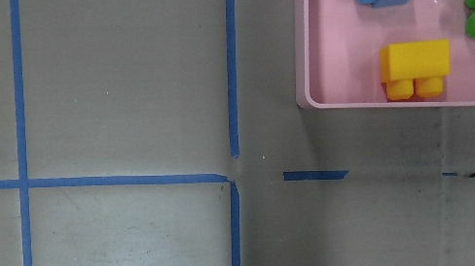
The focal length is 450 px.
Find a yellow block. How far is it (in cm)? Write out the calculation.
Pixel: (422, 61)
Edge pixels: (413, 42), (417, 94)
Span in the image = √((417 - 413)² + (94 - 42)²) = 52 px
Actual span ≈ 5.6 cm
Distance = focal length · actual span / span in the image = 450 · 5.6 / 52 = 48.5 cm
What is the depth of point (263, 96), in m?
0.507
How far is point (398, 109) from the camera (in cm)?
50.8
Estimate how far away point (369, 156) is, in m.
0.511
